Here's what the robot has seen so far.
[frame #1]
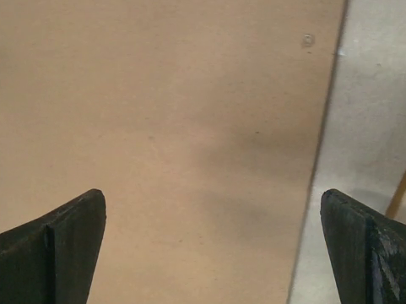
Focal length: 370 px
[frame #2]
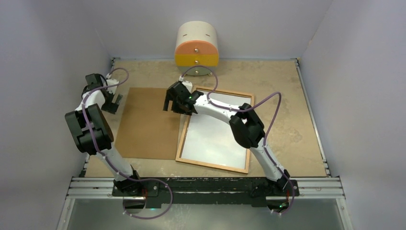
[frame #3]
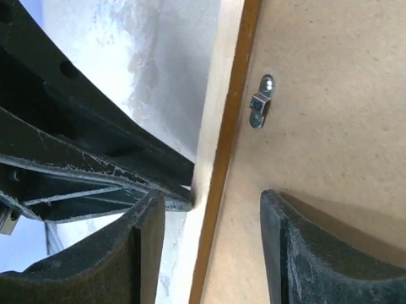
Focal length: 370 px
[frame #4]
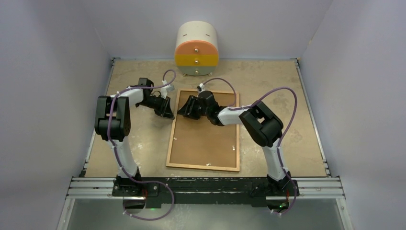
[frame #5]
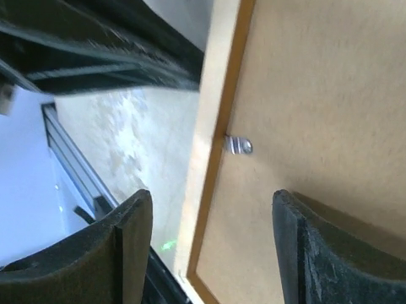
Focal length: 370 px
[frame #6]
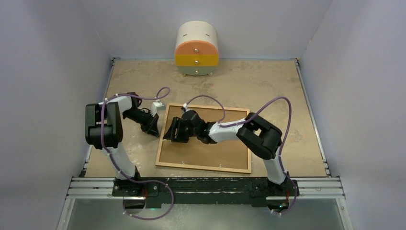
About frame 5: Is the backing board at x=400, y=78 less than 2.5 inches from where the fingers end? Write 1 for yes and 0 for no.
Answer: 0
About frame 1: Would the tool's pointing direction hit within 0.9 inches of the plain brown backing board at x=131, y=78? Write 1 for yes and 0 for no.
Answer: 0
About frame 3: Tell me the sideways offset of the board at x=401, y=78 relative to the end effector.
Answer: Lining my fingers up with the board at x=401, y=78 takes a sideways move of 2.2 inches to the right.
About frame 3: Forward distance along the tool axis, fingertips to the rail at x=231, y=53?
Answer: The rail at x=231, y=53 lies ahead of the gripper tips, along the gripper axis, by 1.7 inches.
